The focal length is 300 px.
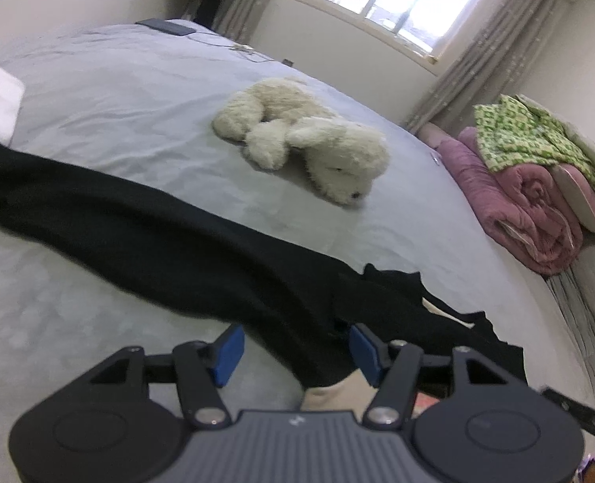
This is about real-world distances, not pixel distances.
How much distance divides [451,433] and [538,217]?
106.8cm

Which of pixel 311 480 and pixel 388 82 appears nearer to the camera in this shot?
pixel 311 480

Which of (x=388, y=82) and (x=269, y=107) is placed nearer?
(x=269, y=107)

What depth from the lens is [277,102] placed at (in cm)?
45.8

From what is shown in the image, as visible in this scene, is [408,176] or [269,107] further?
[408,176]

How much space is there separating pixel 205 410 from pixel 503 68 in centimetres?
273.6

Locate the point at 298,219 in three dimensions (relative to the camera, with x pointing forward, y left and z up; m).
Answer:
(0.366, -0.002, 0.028)

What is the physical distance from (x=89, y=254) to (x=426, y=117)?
233.8 centimetres

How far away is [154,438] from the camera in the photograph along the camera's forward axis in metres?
0.048

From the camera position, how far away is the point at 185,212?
0.263m

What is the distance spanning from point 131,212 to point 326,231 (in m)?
0.235

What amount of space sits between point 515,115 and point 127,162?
127.2 cm

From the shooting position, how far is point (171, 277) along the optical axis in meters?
0.217

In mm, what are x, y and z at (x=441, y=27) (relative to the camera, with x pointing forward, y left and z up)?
(1773, -1203, 1831)

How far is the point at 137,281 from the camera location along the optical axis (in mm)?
200

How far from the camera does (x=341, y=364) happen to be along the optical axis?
0.755ft

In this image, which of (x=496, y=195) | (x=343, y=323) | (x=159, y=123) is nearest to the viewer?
(x=343, y=323)

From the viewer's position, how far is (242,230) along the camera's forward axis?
0.294 metres

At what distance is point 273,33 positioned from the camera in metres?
1.980

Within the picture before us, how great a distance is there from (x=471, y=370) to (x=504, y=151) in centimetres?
104.3

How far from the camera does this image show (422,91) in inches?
79.03

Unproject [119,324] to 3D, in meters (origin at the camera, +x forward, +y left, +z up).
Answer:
(0.177, 0.127, -0.057)

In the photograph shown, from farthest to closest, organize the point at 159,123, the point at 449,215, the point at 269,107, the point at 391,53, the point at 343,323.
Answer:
the point at 391,53 → the point at 449,215 → the point at 269,107 → the point at 159,123 → the point at 343,323
